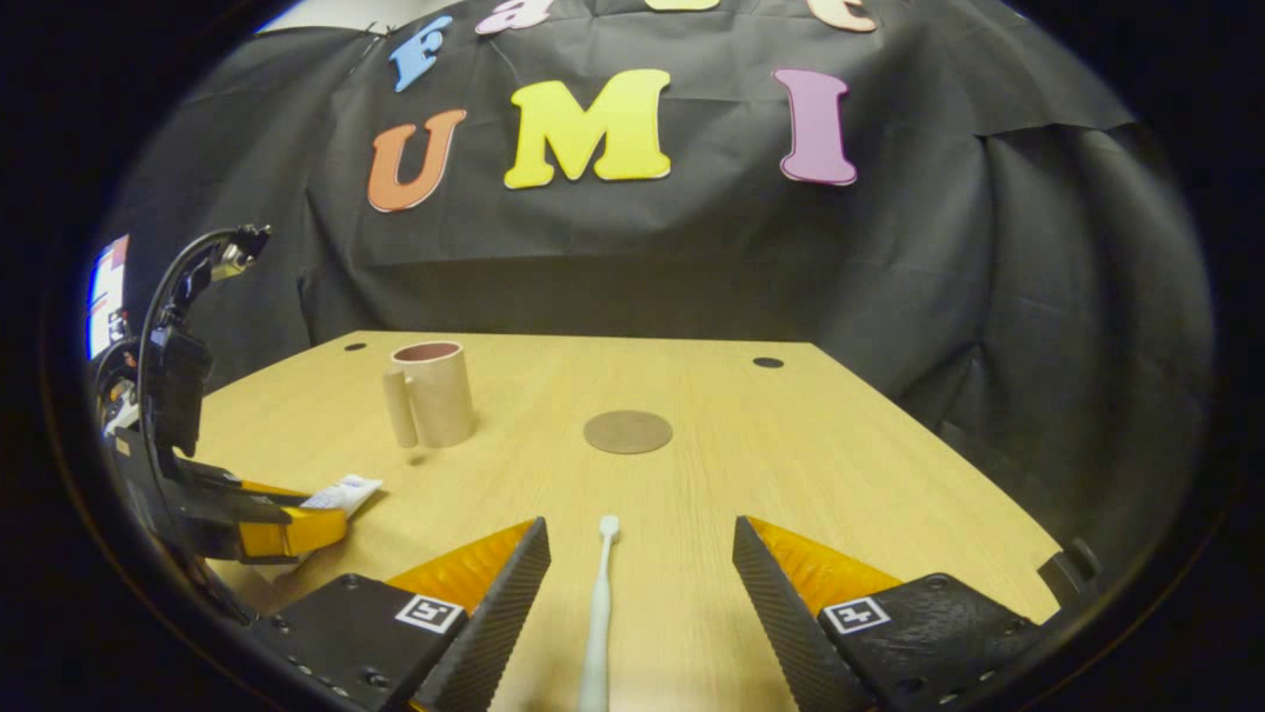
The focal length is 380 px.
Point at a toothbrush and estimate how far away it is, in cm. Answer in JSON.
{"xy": [601, 633], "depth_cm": 14.5}
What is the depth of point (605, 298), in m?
0.721
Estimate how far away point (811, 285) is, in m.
0.666
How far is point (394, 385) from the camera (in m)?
0.272
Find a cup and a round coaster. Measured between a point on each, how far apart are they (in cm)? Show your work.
Cup: pixel (428, 398), depth ≈ 30.9 cm
Round coaster: pixel (627, 431), depth ≈ 38.2 cm
Gap across the image ≈ 19.0 cm
Depth gap = 38.2 - 30.9 = 7.3 cm
Distance = √(gap across the image² + depth gap²) = √(19.0² + 7.3²) = 20.4 cm
